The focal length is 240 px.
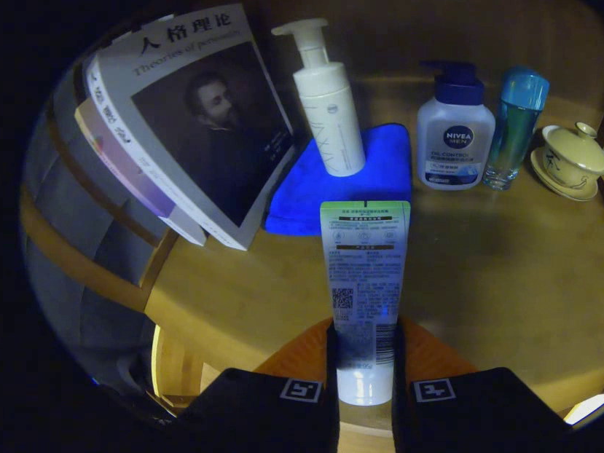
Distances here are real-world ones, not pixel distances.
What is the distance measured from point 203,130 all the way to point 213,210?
79 mm

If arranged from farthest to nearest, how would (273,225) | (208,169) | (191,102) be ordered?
(273,225) > (208,169) > (191,102)

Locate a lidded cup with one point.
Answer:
(572, 160)

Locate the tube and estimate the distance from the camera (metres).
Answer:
(365, 280), 0.101 metres

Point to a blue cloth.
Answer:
(342, 186)

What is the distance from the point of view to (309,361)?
8.9cm

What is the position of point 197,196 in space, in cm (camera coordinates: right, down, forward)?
(-8.8, -2.7, 18.4)

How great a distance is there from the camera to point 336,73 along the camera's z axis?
0.497 ft

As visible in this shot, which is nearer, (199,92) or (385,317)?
(385,317)

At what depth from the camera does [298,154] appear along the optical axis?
1.001 ft

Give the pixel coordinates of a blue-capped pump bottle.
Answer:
[455,135]

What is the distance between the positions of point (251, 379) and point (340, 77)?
221 mm

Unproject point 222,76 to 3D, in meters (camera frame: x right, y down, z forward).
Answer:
(-0.087, -0.152, 0.169)

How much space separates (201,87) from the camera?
0.509 ft

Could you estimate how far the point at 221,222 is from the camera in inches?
8.28

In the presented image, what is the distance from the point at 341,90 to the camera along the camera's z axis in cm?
16.3

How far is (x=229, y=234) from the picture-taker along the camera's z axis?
0.22 m

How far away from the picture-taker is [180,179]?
167 mm

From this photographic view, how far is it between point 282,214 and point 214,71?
172 millimetres

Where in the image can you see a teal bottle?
[517, 128]

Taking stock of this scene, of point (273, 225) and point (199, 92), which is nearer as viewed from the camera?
point (199, 92)

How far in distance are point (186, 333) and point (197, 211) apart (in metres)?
0.14

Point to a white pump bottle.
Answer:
[328, 109]
